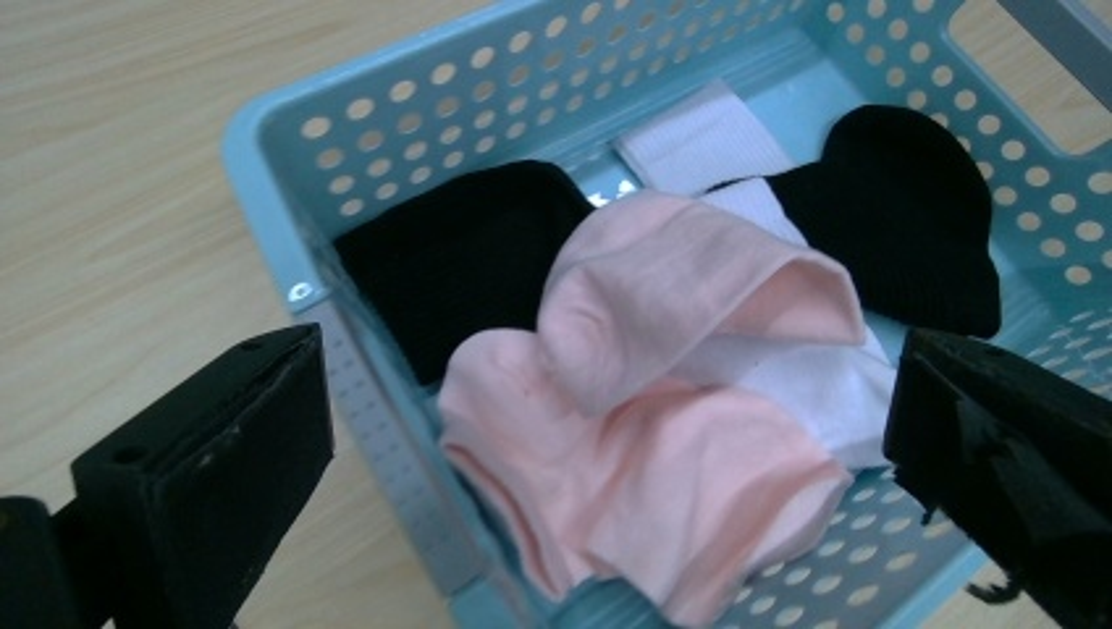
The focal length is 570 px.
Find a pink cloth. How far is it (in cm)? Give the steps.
Position in the image: (656, 433)
Edges: (444, 440), (816, 538)
Size in pixels = √((816 − 444)² + (538 − 440)²) = 385 px
Actual size ≈ 12.6 cm
Depth = focal length × actual size ÷ size in pixels = 570 × 12.6 ÷ 385 = 18.7 cm
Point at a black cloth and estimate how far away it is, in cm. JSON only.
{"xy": [460, 258], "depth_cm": 23.4}
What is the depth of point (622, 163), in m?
0.264
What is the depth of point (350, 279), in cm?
21.6
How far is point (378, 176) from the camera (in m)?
0.215
